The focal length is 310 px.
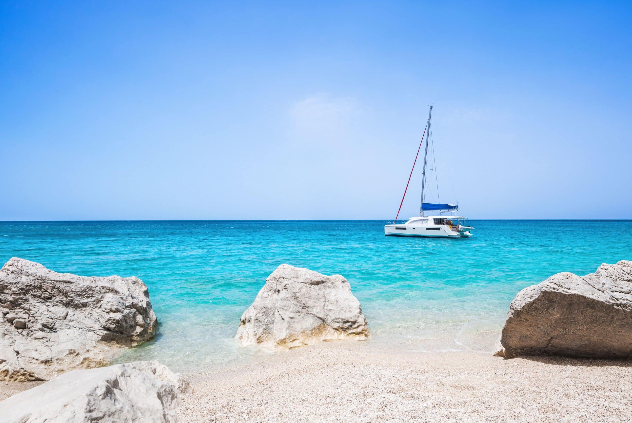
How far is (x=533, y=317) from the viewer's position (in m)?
4.31

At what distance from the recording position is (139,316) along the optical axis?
603 centimetres

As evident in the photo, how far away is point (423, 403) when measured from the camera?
120 inches

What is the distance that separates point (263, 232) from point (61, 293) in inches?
1596

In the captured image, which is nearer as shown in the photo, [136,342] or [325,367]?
[325,367]

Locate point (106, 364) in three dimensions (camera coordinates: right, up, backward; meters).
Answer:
(-3.46, -2.53, -5.15)

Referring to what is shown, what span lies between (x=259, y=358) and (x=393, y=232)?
29870 mm

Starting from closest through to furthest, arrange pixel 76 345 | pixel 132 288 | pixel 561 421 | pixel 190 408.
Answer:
pixel 561 421, pixel 190 408, pixel 76 345, pixel 132 288

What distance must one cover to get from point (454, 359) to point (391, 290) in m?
4.86

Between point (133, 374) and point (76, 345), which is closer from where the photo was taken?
point (133, 374)

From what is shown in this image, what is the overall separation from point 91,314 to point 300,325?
381 cm

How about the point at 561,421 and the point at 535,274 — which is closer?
the point at 561,421

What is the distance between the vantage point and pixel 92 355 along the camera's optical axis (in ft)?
17.0

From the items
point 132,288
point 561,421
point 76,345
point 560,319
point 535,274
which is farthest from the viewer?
point 535,274

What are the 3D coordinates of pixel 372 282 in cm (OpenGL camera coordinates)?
(197, -247, -1080)

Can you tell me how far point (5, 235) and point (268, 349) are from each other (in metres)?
47.8

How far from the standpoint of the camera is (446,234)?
3038cm

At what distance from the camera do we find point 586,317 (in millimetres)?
4117

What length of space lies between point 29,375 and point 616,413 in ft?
23.3

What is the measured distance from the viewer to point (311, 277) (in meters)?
6.81

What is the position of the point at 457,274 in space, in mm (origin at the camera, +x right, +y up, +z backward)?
(5655, -2509, -12469)

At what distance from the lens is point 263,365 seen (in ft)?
16.4

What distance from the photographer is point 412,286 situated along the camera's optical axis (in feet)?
33.7
